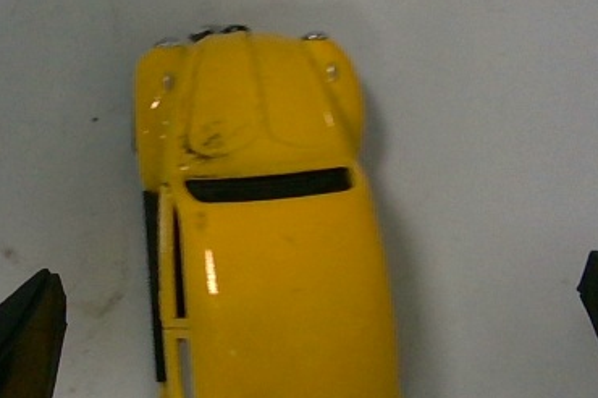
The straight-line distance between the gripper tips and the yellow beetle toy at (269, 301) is 0.6 cm.
